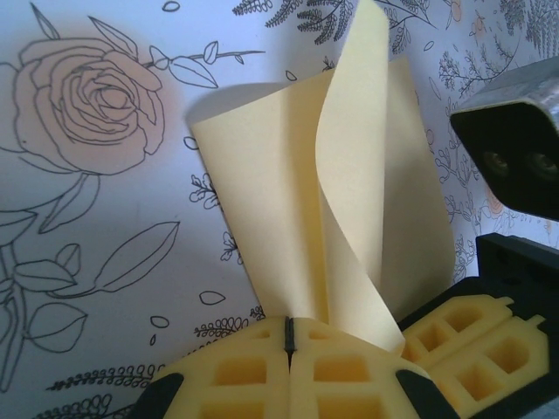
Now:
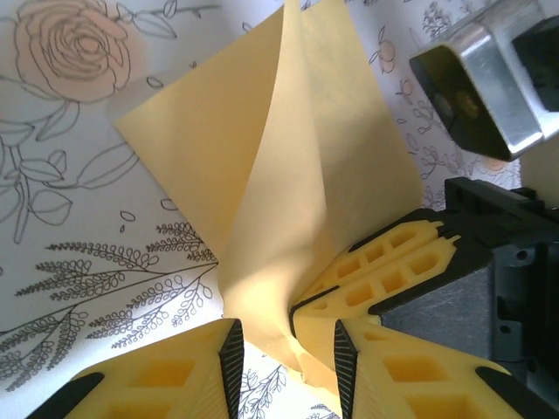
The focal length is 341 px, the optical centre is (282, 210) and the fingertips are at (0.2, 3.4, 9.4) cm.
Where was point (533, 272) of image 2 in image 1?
out of view
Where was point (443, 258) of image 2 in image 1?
[535, 349]
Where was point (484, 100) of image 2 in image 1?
out of view
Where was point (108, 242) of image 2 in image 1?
[135, 362]
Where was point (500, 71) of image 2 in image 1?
out of view
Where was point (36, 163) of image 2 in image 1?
[37, 266]
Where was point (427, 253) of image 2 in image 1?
[505, 339]
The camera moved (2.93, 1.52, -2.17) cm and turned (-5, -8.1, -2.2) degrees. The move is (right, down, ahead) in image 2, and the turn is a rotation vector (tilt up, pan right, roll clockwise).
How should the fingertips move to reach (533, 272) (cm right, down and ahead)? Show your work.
Match in image 1: out of view, so can't triangulate
Depth by eye ~ 10.3 cm
Right of the camera = (x - centre x) * depth / focal length = (533 - 282) * 10.3 / 341 = 7.6 cm
Down from the camera = (y - centre y) * depth / focal length = (272 - 210) * 10.3 / 341 = 1.9 cm
Offset = (right, down, depth) - fingertips = (7.6, 1.9, 10.3) - (0.2, 3.4, 9.4) = (7.4, -1.5, 0.9) cm
Would the fingertips close on that exact spot? no
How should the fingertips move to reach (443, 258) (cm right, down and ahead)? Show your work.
Match in image 1: (535, 349)
Lens distortion: small
With the camera's turn undone = (535, 349) rotated by (5, 8.1, 2.2) degrees = (602, 341)
Disparity in x = 602 - 443 = 159 px
Pixels from centre = 602 - 282 = 320 px
Depth = (focal length * move right - pixels from centre * move ahead) / disparity = (341 * 2.93 - 320 * (-2.17)) / 159 = (999.13 - (-694.4)) / 159 = 1693.53 / 159 = 10.7 cm
Right of the camera = (x - centre x) * depth / focal length = (443 - 282) * 10.7 / 341 = 5.1 cm
Down from the camera = (y - centre y) * depth / focal length = (258 - 210) * 10.7 / 341 = 1.5 cm
Offset = (right, down, depth) - fingertips = (5.1, 1.5, 10.7) - (0.2, 3.4, 9.4) = (4.9, -1.9, 1.3) cm
Would the fingertips close on that exact spot? no
